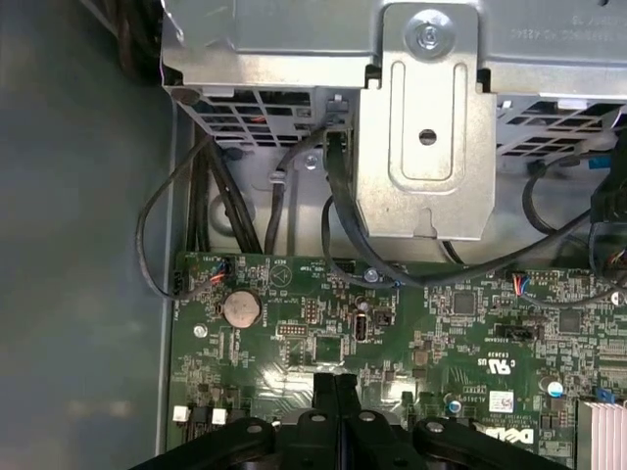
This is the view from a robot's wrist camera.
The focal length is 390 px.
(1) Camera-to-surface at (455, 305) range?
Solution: Close to 21.4 cm.
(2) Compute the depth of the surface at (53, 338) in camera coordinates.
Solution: Its depth is about 12.1 cm.
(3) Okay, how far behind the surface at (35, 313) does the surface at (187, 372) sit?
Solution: That's about 10.5 cm.
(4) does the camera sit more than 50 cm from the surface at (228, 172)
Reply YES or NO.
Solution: NO
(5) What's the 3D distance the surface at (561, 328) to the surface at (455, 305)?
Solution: I get 6.0 cm.
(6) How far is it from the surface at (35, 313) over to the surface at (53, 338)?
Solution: About 1.3 cm, straight-line.
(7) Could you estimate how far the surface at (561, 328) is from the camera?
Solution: Its depth is about 21.1 cm.
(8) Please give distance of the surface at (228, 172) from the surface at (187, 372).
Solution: Approximately 11.6 cm.
